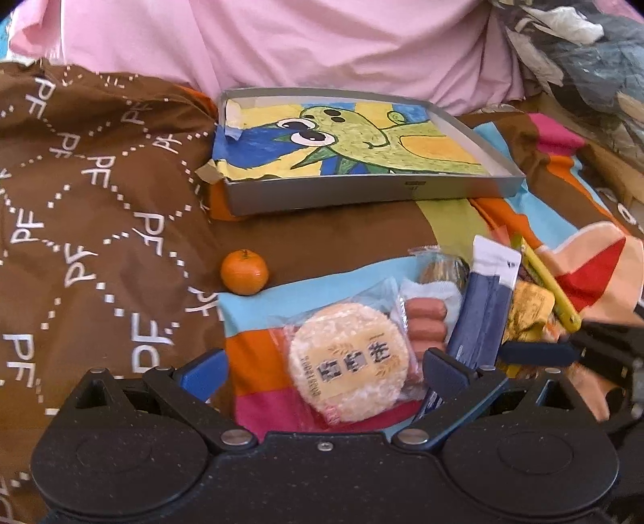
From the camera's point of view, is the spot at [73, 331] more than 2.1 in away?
Yes.

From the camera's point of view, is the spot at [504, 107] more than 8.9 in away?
Yes.

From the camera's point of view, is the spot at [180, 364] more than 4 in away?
Yes.

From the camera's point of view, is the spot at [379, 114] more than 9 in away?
Yes.

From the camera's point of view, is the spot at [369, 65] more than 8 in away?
Yes.

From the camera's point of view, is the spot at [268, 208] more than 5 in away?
Yes.

